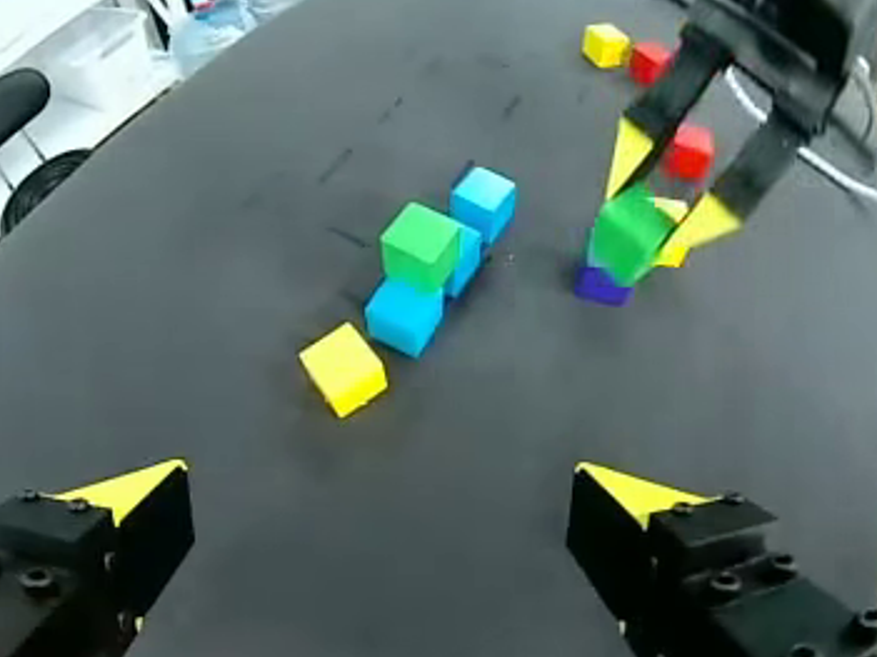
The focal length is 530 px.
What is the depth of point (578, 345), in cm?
27.5
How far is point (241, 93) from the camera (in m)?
0.44
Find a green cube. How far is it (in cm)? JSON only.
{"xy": [418, 241], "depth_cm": 25.2}
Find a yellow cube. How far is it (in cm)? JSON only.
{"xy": [346, 373], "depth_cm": 24.7}
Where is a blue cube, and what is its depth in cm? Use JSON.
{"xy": [401, 316], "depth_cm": 26.2}
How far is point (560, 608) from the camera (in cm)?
19.7
